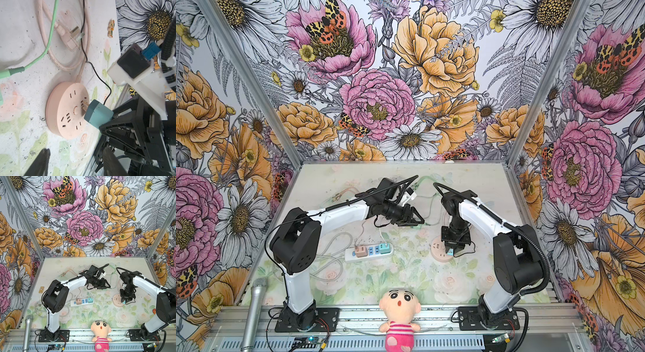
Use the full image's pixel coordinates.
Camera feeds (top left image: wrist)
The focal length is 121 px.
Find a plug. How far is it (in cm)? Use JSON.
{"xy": [96, 113], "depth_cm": 22.6}
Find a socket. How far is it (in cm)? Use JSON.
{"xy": [66, 110], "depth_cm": 21.2}
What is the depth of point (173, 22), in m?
0.10
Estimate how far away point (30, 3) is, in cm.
17.3
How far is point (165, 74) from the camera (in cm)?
14.5
